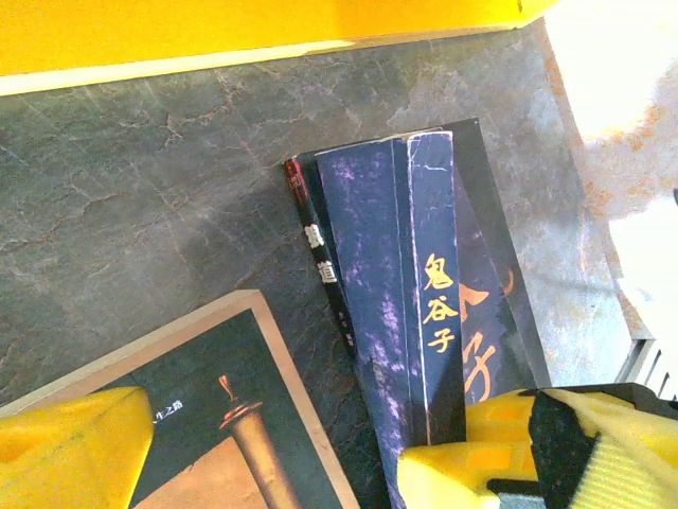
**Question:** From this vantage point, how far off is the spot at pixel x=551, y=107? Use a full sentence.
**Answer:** The spot at pixel x=551, y=107 appears at a camera distance of 391 mm.

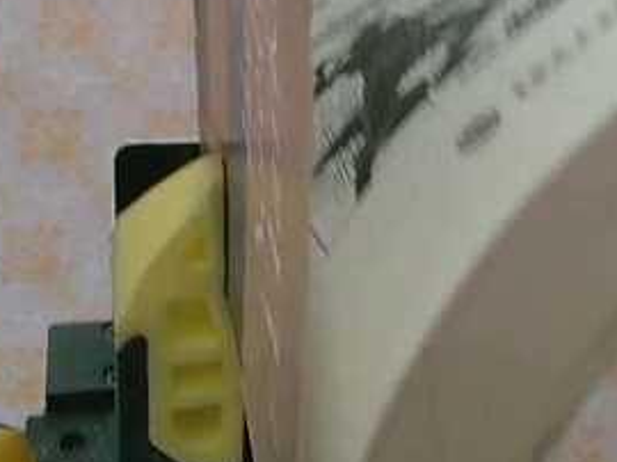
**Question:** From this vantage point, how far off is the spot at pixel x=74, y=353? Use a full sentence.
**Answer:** The spot at pixel x=74, y=353 appears at a camera distance of 248 mm.

